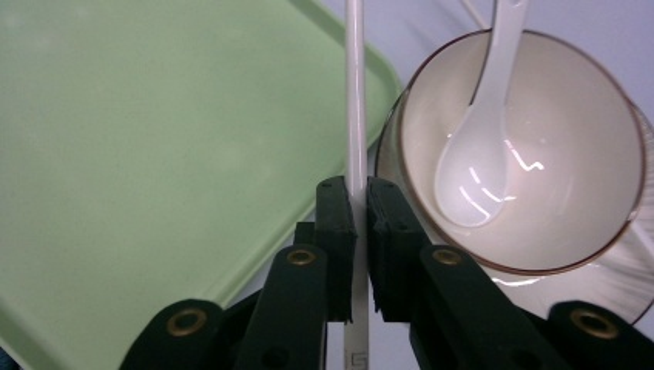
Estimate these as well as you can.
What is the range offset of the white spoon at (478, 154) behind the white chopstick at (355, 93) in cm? 10.0
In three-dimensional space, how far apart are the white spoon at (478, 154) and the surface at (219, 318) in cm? 16.9
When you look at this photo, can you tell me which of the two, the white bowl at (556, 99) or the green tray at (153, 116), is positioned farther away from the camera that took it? green tray
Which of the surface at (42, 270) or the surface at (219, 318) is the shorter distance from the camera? surface at (219, 318)
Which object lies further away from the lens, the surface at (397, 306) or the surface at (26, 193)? surface at (26, 193)
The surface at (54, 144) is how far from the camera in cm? 20.3
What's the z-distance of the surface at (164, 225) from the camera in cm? 19.8
